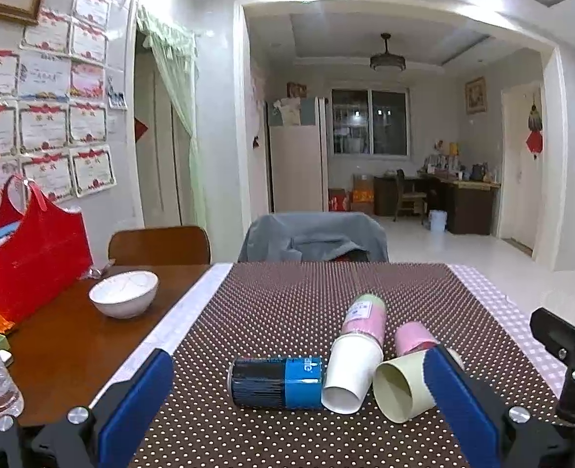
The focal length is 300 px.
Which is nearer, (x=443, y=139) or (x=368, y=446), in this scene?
(x=368, y=446)

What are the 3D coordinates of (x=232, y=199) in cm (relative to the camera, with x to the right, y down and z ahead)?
(-45.1, -28.5, 246.6)

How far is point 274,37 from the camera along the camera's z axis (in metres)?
3.24

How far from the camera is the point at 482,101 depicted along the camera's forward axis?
3.57 meters

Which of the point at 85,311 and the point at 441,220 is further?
the point at 441,220

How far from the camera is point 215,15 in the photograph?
6.817ft

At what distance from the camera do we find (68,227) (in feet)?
2.50

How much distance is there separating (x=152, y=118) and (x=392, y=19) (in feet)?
9.20

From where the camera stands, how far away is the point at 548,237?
237.1cm

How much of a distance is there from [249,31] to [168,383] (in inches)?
129.31

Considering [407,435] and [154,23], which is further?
[154,23]

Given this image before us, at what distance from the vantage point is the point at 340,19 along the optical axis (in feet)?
9.43

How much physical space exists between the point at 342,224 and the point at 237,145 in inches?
62.43

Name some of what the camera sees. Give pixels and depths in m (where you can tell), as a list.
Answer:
- pink-and-green cup (364, 319): 0.421 m
- pale green cup (404, 390)
- pink cup (413, 338): 0.380 m
- white bowl (124, 294)
- white cup (352, 375): 0.320 m
- red bag (26, 259)

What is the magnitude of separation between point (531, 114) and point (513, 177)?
3.041 ft

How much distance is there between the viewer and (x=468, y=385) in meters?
0.07

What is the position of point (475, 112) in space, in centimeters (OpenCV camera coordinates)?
(288.7, -197.6, 381.7)

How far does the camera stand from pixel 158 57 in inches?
61.11
